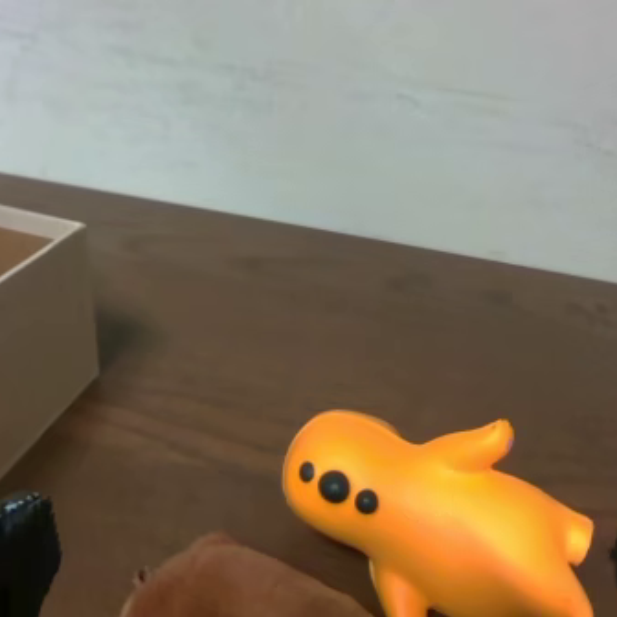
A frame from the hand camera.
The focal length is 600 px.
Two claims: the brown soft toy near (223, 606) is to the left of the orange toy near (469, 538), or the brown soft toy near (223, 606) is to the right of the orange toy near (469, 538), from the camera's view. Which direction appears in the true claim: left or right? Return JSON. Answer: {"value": "left"}
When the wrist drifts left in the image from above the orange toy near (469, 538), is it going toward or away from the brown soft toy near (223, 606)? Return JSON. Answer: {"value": "toward"}
